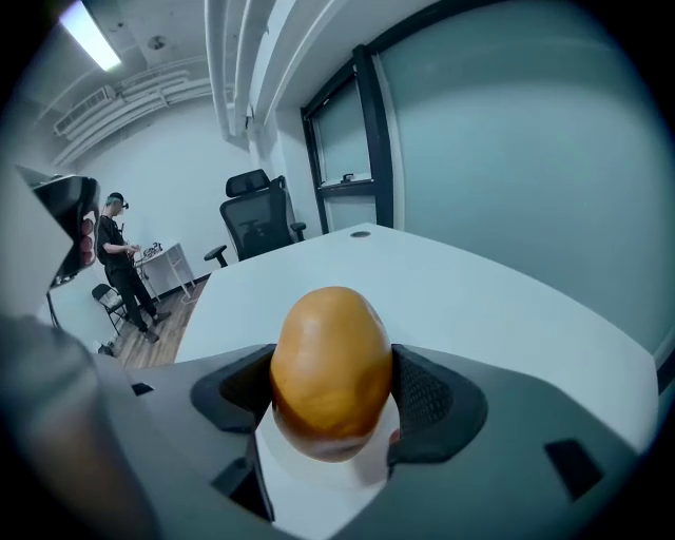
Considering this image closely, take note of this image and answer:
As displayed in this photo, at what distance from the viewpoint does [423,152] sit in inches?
25.71

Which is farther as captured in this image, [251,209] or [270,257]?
[251,209]

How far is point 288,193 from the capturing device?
1.60 metres

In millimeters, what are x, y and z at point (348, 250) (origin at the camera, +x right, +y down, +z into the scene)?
(33, -45, 435)

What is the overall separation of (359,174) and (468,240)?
0.90 metres

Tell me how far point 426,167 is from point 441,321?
2.733ft

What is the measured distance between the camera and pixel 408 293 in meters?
0.25

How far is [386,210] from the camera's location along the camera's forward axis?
95.2cm

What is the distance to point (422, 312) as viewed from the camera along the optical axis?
0.21 meters

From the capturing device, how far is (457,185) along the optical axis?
58.9 cm

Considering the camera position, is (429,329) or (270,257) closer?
(429,329)

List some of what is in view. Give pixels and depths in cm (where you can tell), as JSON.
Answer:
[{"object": "person", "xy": [114, 252]}, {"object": "food", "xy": [330, 368], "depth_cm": 6.6}]

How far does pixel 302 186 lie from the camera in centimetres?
155.9

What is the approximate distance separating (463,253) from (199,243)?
2989 millimetres

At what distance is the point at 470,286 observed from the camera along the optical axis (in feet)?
0.75

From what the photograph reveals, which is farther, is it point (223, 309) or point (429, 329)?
point (223, 309)

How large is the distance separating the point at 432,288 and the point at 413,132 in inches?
34.24

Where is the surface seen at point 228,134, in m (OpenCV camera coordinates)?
(-1.545, -1.895, 1.617)
